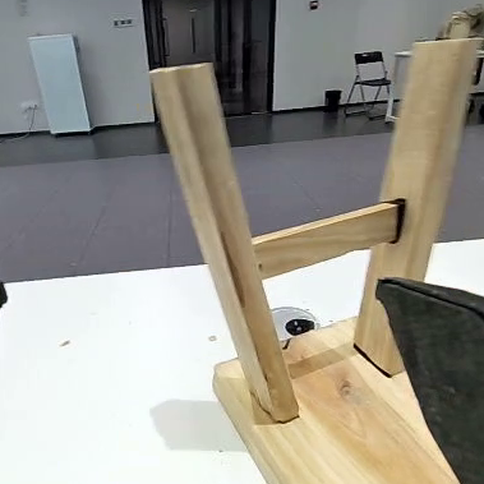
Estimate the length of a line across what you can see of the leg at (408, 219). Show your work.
True size ≈ 20.3 cm
Edges: (376, 363), (448, 41)
Size in the image = √((448 - 376)² + (363 - 41)²) = 330 px
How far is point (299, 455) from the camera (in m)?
0.227
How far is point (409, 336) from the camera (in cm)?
8.7
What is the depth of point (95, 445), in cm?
26.3
